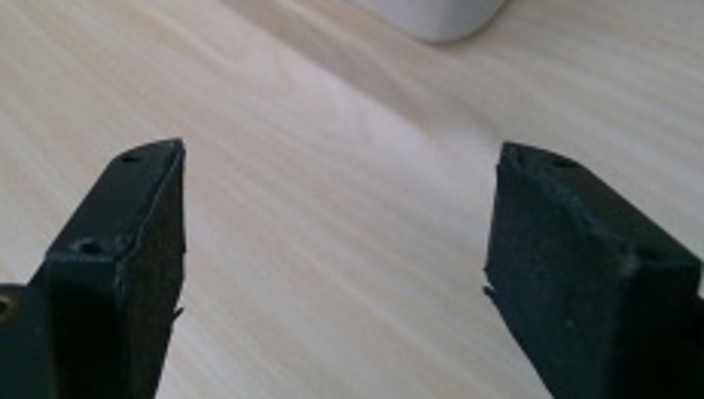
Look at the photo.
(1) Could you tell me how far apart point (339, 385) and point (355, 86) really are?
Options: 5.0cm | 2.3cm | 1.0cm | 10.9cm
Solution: 10.9cm
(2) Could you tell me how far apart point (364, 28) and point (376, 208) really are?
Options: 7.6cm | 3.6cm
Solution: 7.6cm
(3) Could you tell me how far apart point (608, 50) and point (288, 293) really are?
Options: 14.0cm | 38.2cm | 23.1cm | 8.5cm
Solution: 14.0cm
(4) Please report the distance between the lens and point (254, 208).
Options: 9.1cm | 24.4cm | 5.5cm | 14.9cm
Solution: 24.4cm
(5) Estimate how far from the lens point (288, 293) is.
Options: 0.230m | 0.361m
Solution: 0.230m
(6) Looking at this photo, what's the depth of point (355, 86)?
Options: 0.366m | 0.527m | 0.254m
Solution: 0.254m
